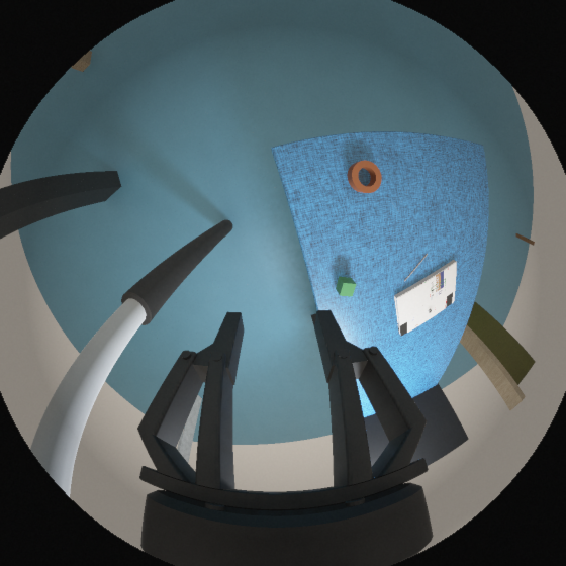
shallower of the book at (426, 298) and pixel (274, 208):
book at (426, 298)
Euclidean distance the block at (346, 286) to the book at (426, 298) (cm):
23.8
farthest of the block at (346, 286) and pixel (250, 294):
pixel (250, 294)
